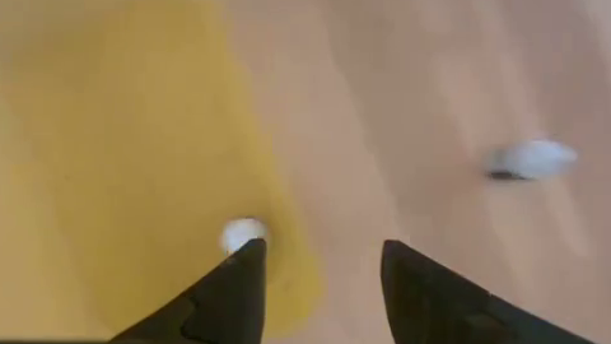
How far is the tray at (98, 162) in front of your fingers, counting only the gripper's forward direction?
Approx. 11.6 centimetres.
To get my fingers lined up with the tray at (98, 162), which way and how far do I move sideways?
For the tray at (98, 162): 11.2 centimetres left.
